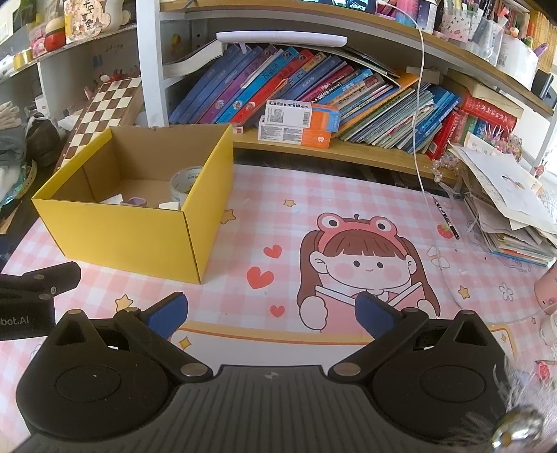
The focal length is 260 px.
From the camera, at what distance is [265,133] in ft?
1.62

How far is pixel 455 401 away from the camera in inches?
1.37

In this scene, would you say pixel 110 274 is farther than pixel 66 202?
Yes

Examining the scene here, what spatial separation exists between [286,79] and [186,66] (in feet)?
0.66

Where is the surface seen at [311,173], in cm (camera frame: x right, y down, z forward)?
(8.3, -11.8, 50.7)

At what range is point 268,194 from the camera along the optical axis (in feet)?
1.47

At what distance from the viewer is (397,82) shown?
421mm

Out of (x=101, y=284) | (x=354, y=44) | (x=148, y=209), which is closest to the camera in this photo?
(x=148, y=209)

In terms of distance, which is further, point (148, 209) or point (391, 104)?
point (391, 104)

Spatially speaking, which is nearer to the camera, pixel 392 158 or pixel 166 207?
pixel 166 207

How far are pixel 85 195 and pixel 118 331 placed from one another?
1.271 feet

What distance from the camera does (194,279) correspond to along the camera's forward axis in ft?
0.99

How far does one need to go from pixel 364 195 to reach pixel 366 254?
151 millimetres

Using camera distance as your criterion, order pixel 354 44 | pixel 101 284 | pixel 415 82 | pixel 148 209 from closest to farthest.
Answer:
pixel 148 209 → pixel 101 284 → pixel 415 82 → pixel 354 44

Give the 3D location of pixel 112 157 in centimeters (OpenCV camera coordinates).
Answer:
(-29.6, -14.0, 40.8)

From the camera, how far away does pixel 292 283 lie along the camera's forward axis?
32.3 centimetres

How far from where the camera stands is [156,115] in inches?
17.47

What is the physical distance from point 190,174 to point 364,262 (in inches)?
12.20

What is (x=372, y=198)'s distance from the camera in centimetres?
46.5

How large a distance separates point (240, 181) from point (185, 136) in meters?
0.13

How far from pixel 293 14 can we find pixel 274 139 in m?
0.28

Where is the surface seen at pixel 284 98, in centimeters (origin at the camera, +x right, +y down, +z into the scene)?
(3.0, -27.9, 49.1)

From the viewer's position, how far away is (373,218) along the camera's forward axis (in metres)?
0.42
